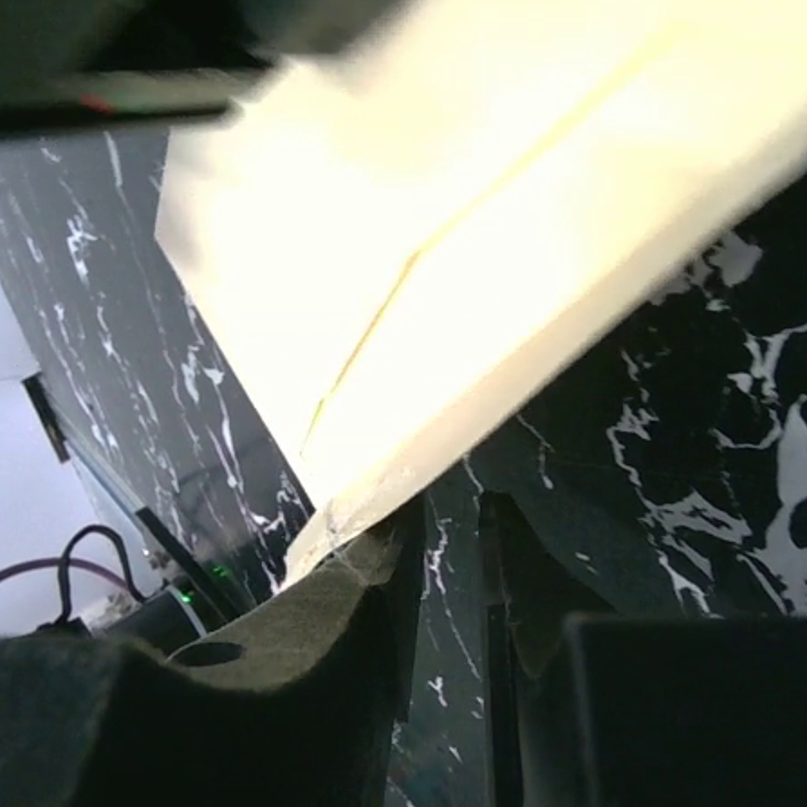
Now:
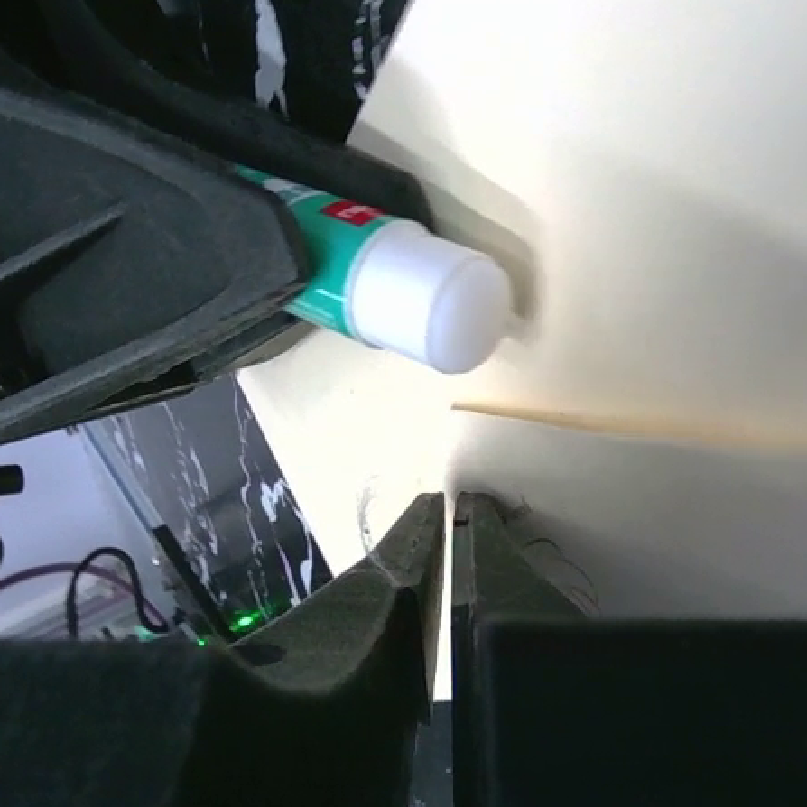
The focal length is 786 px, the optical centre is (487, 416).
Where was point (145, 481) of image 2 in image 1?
[121, 463]
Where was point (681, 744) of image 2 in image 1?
on the gripper
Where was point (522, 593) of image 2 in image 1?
on the gripper
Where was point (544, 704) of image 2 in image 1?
on the gripper
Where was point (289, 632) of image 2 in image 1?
on the gripper
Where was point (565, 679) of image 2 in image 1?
on the gripper
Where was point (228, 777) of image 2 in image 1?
on the gripper
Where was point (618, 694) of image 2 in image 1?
on the gripper
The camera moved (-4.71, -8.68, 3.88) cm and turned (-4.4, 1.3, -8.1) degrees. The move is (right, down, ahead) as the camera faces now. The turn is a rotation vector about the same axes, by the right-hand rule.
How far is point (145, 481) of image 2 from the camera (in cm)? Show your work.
Match in image 1: (121, 463)
Lens distortion: small
Corrected for the turn = (121, 463) rotated by (4.4, -1.3, 8.1) degrees = (100, 349)
Shift in y = 349 - 481 = -132 px
Pixels from centre = 349 - 416 = -67 px
Depth = (focal length * move down - pixels from centre * move ahead) / shift = (786 * (-8.68) - (-67) * 3.88) / (-132) = (-6822.48 - (-259.96)) / (-132) = -6562.52 / (-132) = 49.7 cm
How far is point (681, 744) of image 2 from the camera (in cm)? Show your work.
Match in image 1: it moves with the camera, so can't triangulate
Estimated depth ~ 3.1 cm
